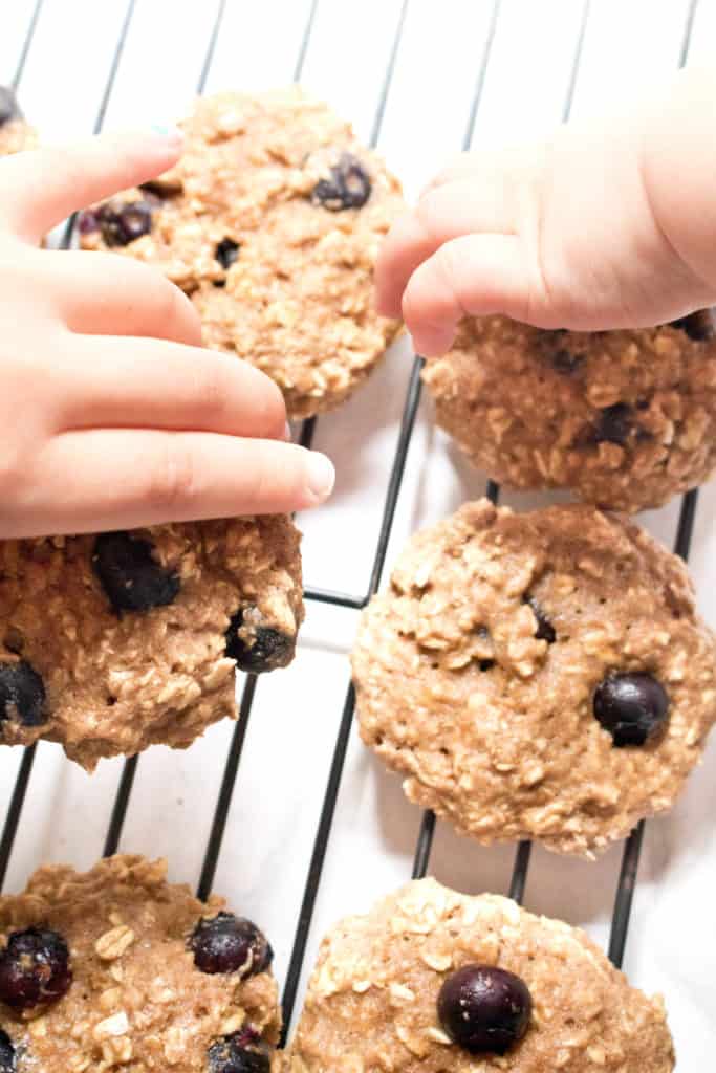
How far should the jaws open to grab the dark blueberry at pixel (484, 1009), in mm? 13 millimetres
